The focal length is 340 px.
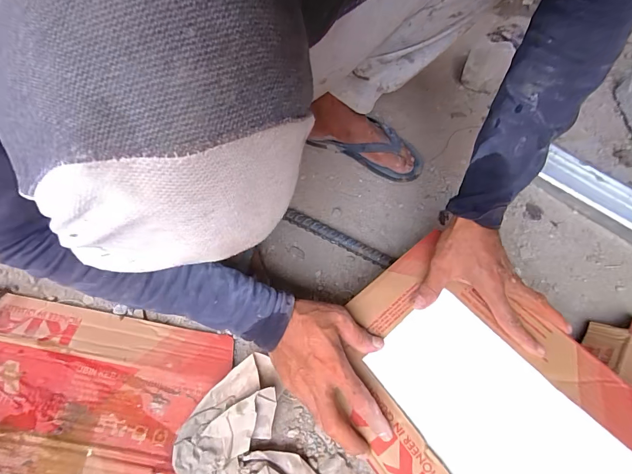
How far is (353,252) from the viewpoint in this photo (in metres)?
0.55

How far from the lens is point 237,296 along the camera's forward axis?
0.35 metres

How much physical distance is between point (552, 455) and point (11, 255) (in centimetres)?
61.0

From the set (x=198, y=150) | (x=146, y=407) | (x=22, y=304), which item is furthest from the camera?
(x=22, y=304)

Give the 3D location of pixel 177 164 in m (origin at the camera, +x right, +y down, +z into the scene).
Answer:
(-0.044, -0.023, 0.110)

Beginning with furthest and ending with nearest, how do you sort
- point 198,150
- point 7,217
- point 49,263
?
1. point 49,263
2. point 7,217
3. point 198,150

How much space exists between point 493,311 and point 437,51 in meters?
0.35

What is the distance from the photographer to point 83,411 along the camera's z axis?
0.42 m

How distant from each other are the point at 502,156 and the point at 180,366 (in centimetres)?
46.6

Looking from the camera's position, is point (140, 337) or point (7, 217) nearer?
point (7, 217)

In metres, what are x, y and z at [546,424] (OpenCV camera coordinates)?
(0.279, 0.226, 0.415)

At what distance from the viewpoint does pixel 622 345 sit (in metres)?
0.49

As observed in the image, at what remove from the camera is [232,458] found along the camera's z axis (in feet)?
1.30

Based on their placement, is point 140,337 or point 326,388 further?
point 140,337

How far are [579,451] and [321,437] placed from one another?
0.30 metres

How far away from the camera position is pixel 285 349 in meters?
0.36

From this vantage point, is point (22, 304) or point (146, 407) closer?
point (146, 407)

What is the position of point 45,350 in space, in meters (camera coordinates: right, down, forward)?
(-0.351, 0.147, 0.446)

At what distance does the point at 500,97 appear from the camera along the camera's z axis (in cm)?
37.9

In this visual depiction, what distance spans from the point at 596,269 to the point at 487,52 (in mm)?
523

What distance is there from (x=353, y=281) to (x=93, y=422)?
38.8cm

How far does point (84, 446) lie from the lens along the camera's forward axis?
15.94 inches

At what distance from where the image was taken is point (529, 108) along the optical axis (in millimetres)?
342
